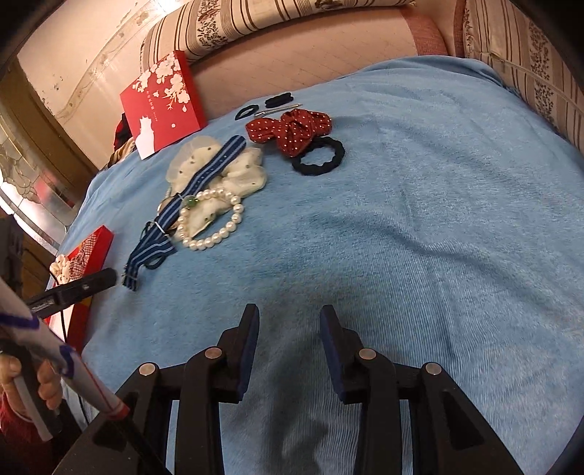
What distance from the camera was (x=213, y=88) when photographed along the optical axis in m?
0.44

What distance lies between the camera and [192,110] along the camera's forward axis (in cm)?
40.5

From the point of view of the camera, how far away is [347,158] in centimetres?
19.8

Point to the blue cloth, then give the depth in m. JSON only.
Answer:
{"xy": [419, 238], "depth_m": 0.131}

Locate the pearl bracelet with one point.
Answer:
(214, 223)

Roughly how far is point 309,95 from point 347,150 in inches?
8.65

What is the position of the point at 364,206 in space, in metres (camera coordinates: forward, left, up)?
(0.162, -0.057, 0.035)

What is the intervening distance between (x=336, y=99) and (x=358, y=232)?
0.846 feet

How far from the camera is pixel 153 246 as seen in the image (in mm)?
215

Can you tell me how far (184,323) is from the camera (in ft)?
0.54

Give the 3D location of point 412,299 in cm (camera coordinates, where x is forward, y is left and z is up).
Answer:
(11.4, -7.2, -2.7)

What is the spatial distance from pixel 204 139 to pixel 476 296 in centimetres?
29.9

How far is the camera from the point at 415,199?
147mm

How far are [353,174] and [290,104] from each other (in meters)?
0.24

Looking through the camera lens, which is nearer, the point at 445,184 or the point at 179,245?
the point at 445,184

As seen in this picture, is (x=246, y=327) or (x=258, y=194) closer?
(x=246, y=327)

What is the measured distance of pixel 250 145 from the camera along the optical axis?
0.28 meters

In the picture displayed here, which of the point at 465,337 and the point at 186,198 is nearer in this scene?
the point at 465,337

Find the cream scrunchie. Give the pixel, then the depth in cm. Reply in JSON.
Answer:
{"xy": [240, 171], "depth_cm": 21.2}

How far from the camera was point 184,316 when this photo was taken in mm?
167
